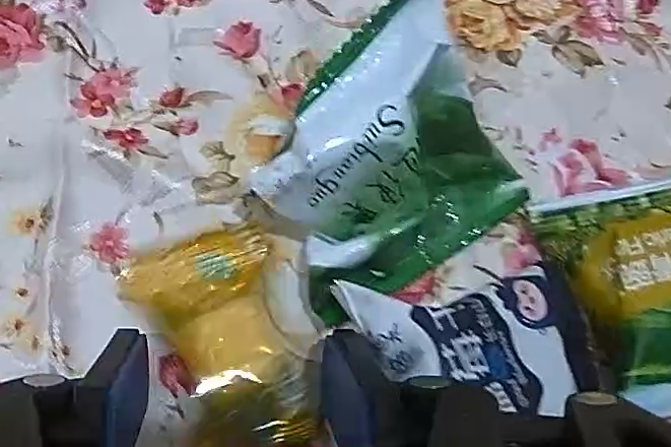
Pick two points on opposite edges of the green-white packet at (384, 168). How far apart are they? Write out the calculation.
Real span ≈ 5.4 cm
Opposite edges: (327, 61), (436, 265)
Span in pixels = √((436 − 327)² + (265 − 61)²) = 231 px
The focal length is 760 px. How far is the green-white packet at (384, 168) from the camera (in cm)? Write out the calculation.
Distance from the camera = focal length × real span / span in pixels = 760 × 5.4 / 231 = 17.8 cm
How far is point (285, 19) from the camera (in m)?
0.216
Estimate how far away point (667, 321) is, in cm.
15.2
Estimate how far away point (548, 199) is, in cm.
19.1
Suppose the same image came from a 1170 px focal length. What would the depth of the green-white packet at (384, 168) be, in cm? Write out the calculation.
Distance from the camera = focal length × real span / span in pixels = 1170 × 5.4 / 231 = 27.4 cm
